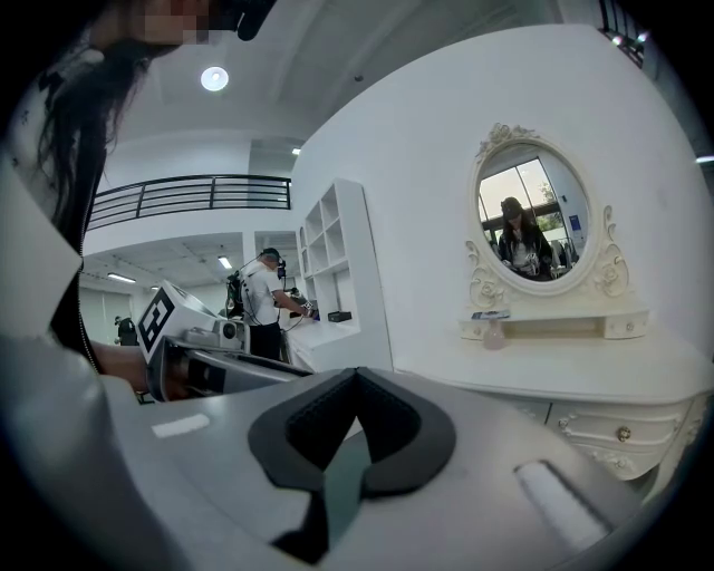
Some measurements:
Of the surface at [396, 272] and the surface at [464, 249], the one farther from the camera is the surface at [396, 272].
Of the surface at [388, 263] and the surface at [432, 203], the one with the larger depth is the surface at [388, 263].
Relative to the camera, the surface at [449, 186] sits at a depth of 70 cm.
